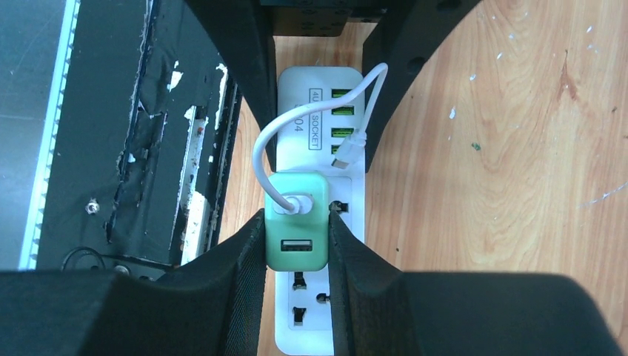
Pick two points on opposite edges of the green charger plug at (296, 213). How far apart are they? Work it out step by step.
Actual span ≈ 3.9 cm
Edges: (296, 172), (296, 271)
Span in pixels = 271 - 172 = 99 px
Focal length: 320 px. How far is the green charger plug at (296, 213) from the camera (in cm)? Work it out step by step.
Depth = focal length * actual span / span in pixels = 320 * 3.9 / 99 = 12.6 cm
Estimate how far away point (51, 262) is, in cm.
22.0
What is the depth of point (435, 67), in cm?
20.2
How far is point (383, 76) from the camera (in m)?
0.135
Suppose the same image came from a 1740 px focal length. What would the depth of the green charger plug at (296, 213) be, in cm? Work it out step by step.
Depth = focal length * actual span / span in pixels = 1740 * 3.9 / 99 = 68.5 cm
